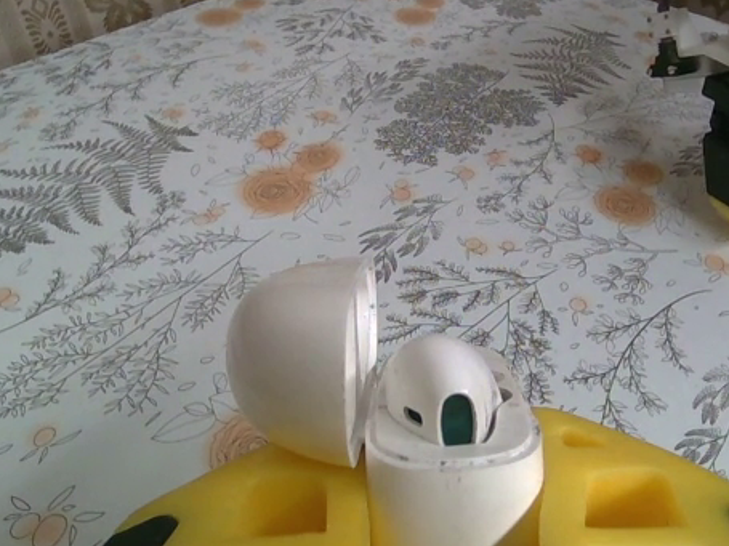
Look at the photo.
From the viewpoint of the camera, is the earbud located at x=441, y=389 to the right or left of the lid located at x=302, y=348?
Right.
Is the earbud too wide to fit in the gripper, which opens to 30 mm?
No.
